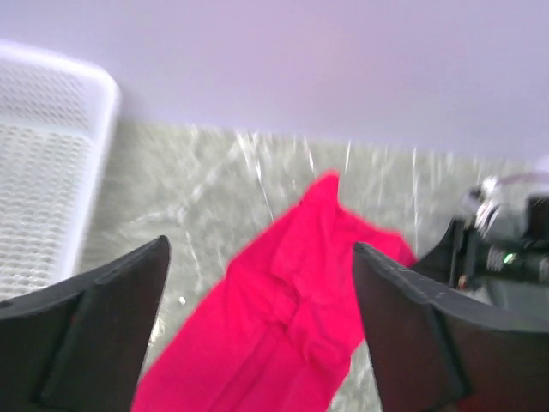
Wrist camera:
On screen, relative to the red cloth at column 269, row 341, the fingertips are higher.
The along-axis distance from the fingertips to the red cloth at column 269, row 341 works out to 2.6 inches.
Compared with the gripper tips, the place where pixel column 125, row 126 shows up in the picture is higher.
